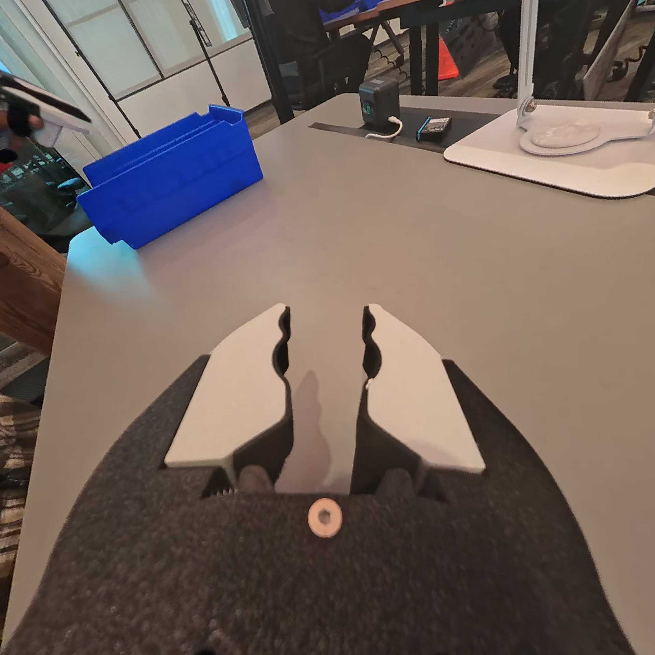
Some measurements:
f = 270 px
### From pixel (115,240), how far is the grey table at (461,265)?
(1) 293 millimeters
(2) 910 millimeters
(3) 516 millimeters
(3)

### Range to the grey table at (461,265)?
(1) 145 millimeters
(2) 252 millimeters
(2)

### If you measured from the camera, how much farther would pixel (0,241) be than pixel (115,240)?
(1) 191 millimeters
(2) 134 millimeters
(2)

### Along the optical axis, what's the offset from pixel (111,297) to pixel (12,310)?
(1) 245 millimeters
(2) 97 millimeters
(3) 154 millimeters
(1)

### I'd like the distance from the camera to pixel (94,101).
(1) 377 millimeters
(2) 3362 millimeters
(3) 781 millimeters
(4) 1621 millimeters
(2)

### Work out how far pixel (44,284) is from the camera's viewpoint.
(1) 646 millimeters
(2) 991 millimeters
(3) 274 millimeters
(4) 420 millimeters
(1)

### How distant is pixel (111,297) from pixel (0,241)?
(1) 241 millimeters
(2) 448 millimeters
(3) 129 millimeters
(2)

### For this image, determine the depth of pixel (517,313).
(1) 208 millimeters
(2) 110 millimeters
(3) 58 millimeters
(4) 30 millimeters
(1)

